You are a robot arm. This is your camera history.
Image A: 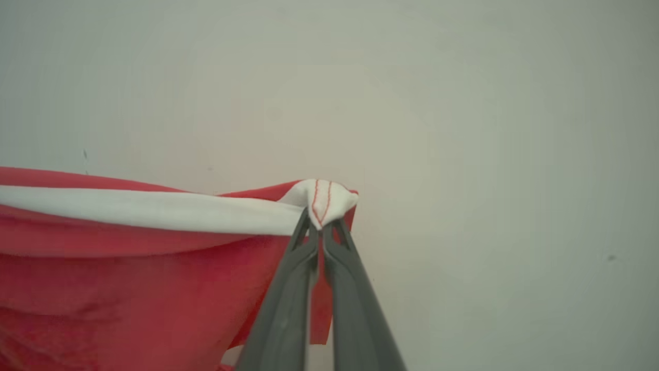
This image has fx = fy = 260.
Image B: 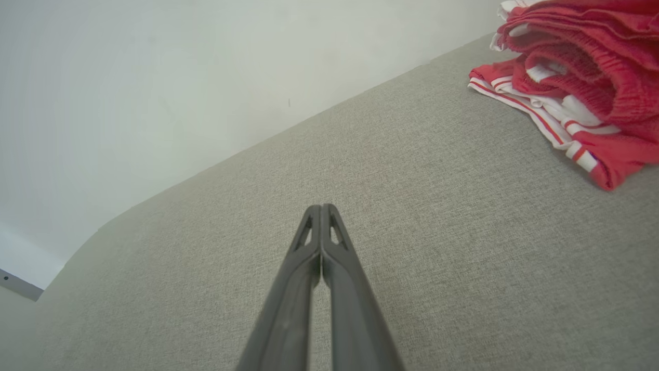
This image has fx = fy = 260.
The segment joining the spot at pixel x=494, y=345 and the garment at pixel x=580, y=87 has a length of 7.1 in.
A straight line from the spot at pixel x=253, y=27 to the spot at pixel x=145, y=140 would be 16.1 in long.
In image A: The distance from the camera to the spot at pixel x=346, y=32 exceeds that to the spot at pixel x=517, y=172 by 2.9 in.
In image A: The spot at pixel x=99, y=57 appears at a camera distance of 12.1 in.
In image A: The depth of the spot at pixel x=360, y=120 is 10.2 in.
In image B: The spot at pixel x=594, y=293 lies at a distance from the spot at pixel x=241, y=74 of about 25.4 in.
